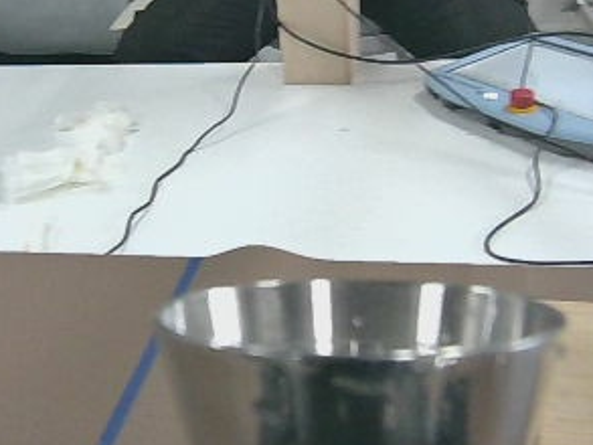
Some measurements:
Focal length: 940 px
The distance from the camera to the spot at (296, 144) is 1.112 metres.
Between the spot at (545, 294) and the spot at (33, 132), the one lying at greater depth is the spot at (33, 132).
Between the spot at (555, 108) and the spot at (110, 415), the object deeper in the scene is the spot at (555, 108).
